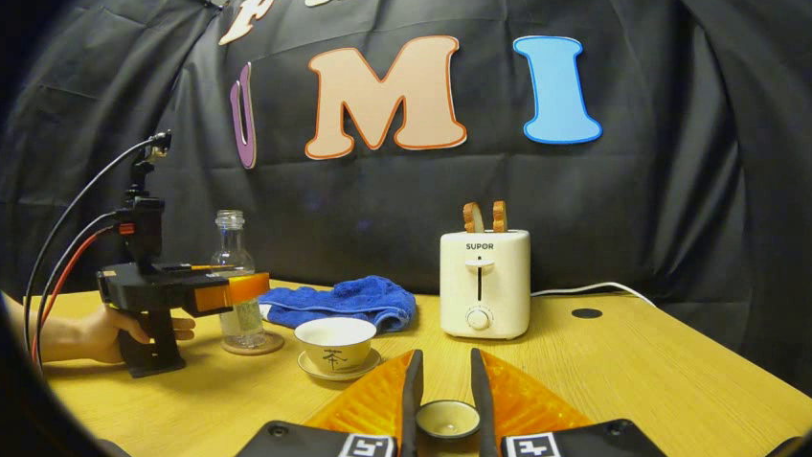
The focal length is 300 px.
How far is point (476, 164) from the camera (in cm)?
61.7
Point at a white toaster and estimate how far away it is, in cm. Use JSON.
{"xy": [485, 257], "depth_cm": 39.4}
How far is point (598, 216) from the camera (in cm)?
56.8
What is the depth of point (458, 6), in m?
0.591
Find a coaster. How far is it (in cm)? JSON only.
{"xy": [273, 343], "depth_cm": 34.2}
